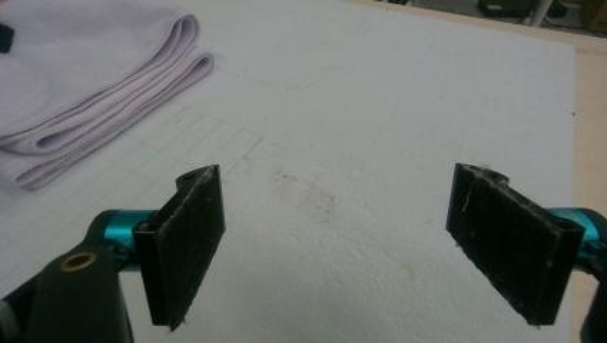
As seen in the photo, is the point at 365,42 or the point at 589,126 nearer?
the point at 589,126

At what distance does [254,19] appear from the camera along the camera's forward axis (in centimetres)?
37.2

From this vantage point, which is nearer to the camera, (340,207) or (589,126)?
(340,207)

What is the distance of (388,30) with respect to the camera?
0.34 meters

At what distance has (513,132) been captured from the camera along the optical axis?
226 mm

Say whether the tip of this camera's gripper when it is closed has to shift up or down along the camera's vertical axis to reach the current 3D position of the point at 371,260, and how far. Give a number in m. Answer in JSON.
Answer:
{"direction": "down", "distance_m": 0.039}

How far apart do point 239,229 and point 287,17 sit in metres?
0.29

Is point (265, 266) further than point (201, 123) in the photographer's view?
No

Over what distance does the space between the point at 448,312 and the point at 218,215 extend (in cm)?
11.9

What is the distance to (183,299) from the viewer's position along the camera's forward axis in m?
0.07

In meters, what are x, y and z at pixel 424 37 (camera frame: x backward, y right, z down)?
(-0.324, 0.128, -0.141)

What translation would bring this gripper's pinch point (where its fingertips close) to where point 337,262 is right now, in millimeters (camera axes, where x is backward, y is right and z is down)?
(-52, 9, 40)

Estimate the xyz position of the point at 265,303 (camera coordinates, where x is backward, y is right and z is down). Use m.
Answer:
(-0.152, -0.018, 0.065)

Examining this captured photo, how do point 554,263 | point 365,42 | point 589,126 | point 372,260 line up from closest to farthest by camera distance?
point 554,263 < point 372,260 < point 589,126 < point 365,42

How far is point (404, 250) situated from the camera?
167 mm

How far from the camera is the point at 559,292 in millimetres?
66

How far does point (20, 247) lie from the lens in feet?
0.58

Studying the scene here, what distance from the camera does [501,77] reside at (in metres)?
0.27

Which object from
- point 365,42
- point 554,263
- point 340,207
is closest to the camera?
point 554,263

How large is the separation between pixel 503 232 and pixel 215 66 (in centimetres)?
28.8

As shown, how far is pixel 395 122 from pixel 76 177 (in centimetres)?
23.1

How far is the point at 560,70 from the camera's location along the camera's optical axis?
27.6 cm

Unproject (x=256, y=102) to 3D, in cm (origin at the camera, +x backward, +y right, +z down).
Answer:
(-26.1, -3.8, -5.9)

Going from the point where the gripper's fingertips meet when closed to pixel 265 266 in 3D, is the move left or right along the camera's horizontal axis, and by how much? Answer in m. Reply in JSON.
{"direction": "left", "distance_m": 0.029}

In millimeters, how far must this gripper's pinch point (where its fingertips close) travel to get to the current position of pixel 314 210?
76

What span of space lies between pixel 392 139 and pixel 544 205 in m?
0.10

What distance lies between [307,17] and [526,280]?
0.37 meters
